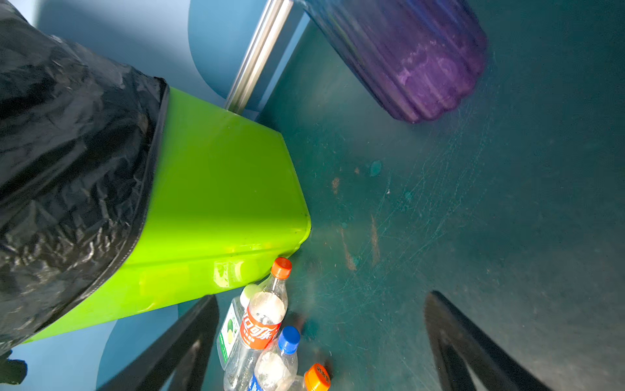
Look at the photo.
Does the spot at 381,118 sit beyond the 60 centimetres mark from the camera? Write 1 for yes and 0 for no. 0
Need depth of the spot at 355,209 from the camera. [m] About 0.297 metres.
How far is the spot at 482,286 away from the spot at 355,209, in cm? About 14.8 centimetres.
